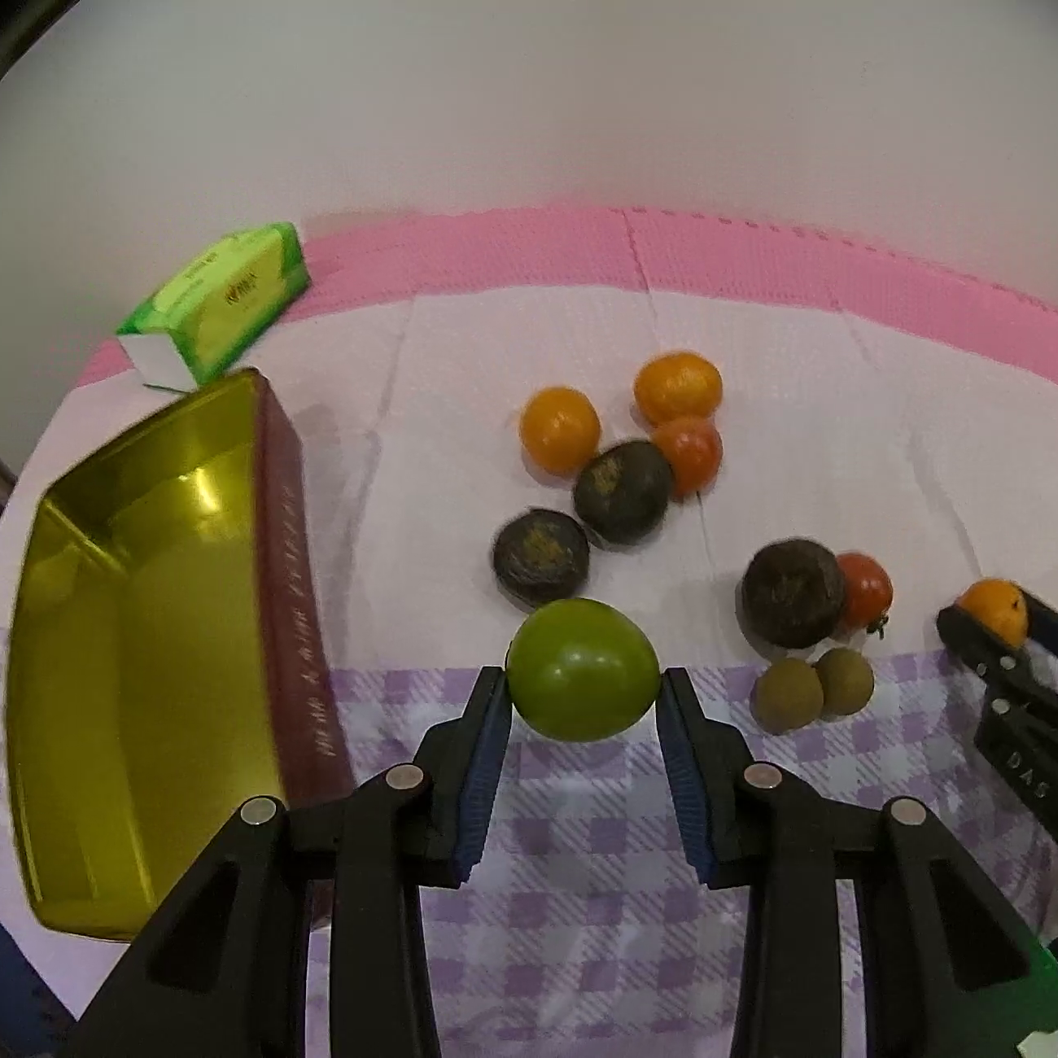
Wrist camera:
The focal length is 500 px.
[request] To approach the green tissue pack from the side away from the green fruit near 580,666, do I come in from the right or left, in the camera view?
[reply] left
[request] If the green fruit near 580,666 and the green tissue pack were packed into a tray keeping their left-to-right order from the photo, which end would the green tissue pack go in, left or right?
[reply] left
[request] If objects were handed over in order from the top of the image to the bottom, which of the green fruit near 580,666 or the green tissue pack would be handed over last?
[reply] the green fruit
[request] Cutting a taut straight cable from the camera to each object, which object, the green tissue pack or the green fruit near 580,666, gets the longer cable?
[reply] the green tissue pack
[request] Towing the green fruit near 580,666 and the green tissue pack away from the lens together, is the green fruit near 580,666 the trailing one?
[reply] yes
